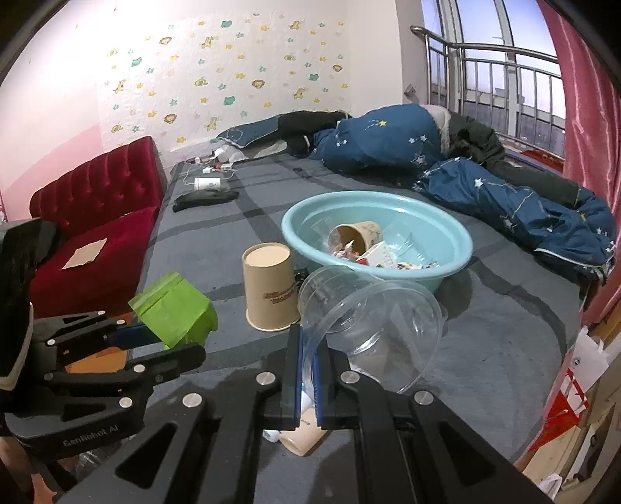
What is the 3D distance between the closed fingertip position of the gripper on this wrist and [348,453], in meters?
0.122

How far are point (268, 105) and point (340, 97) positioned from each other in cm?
67.7

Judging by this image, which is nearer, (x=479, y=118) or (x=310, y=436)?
(x=310, y=436)

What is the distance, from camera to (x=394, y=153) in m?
0.646

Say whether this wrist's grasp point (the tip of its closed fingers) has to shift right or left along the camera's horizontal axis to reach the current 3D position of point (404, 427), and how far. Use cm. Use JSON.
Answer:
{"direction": "right", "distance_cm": 3.2}

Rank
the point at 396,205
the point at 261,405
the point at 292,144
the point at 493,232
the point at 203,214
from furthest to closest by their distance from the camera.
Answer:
1. the point at 292,144
2. the point at 203,214
3. the point at 493,232
4. the point at 396,205
5. the point at 261,405

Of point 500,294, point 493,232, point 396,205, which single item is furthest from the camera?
point 493,232

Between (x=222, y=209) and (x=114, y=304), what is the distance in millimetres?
977

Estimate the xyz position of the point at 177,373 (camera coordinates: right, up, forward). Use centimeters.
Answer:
(-7.8, -6.3, 11.9)

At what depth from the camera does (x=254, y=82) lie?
1375 millimetres

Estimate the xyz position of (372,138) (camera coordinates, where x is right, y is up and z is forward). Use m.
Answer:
(0.208, 0.410, 0.654)

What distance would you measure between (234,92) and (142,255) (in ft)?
4.374

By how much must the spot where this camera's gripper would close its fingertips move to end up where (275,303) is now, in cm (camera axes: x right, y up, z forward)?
(-3.6, -0.3, 13.7)

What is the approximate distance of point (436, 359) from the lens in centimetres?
22.4

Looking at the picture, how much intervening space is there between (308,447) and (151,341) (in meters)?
0.146

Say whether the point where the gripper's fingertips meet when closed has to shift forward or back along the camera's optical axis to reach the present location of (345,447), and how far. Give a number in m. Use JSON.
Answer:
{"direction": "forward", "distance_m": 0.027}

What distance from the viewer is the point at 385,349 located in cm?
15.9

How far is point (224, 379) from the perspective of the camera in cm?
22.3

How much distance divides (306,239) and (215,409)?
31.4cm

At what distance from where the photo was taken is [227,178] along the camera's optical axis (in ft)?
3.159

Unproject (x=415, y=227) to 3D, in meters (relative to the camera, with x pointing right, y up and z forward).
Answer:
(0.195, 0.075, 0.394)

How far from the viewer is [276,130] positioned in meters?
1.251

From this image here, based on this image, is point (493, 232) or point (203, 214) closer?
point (493, 232)

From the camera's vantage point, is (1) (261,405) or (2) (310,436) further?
(2) (310,436)

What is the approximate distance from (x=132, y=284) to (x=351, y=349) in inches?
50.32

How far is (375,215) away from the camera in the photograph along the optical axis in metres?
0.430

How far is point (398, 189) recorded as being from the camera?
0.752 meters
